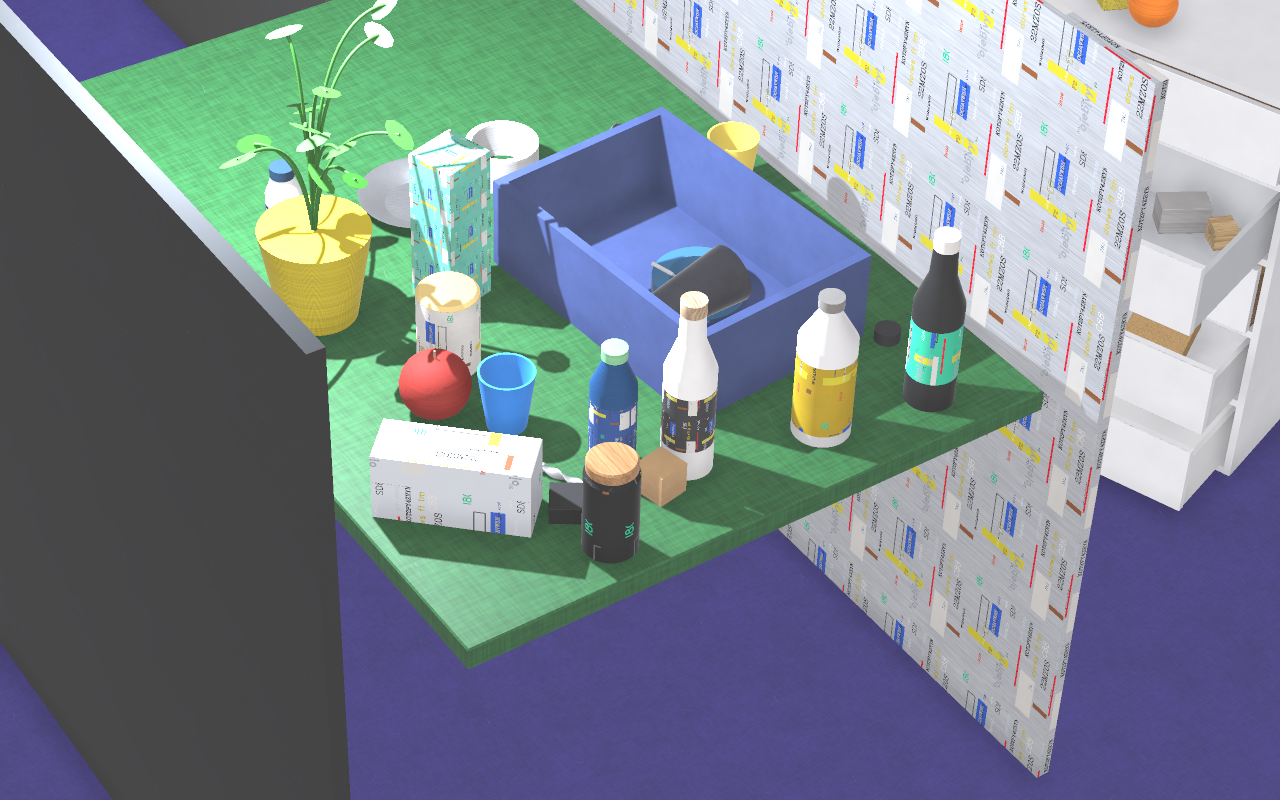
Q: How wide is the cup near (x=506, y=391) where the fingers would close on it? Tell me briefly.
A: Something like 0.06 metres.
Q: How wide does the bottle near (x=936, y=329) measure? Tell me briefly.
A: Approximately 0.06 metres.
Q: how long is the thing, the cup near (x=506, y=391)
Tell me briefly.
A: Roughly 0.09 metres at its longest.
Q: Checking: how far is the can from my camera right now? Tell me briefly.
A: Roughly 3.23 metres from the viewpoint.
